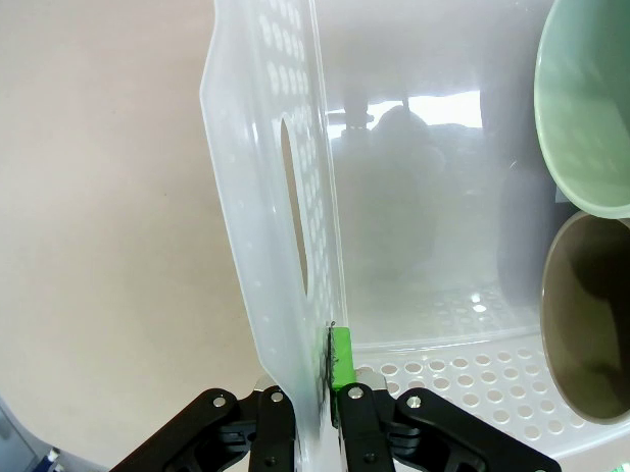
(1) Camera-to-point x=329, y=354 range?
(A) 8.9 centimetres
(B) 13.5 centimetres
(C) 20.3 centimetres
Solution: (B)
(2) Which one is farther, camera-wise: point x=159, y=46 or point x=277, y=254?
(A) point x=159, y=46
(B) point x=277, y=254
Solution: (A)
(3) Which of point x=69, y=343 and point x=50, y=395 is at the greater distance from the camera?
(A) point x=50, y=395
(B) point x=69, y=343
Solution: (A)
